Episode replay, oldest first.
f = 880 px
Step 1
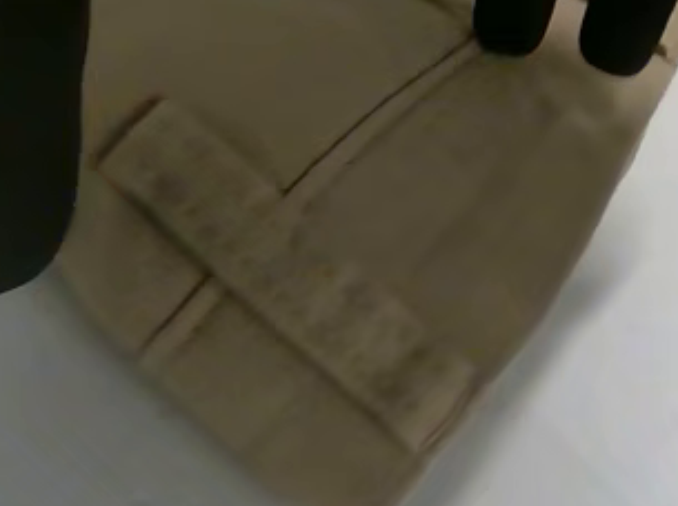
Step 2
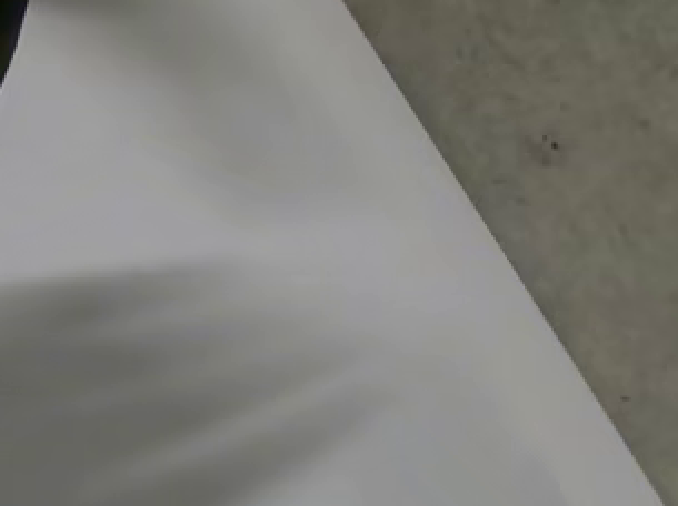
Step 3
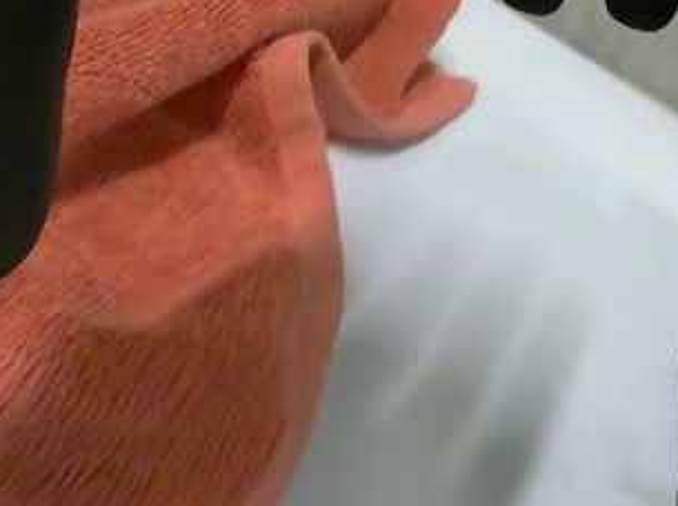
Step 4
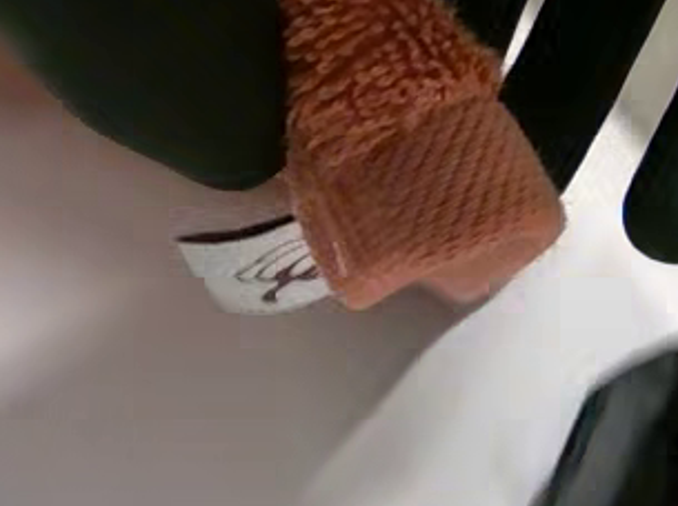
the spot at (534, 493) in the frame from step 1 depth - 14.9 centimetres.
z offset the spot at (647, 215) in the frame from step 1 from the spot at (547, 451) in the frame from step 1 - 7.5 centimetres.
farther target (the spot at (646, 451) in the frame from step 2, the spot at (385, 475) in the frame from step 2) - The spot at (646, 451) in the frame from step 2.
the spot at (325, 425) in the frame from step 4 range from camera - 27.6 centimetres.
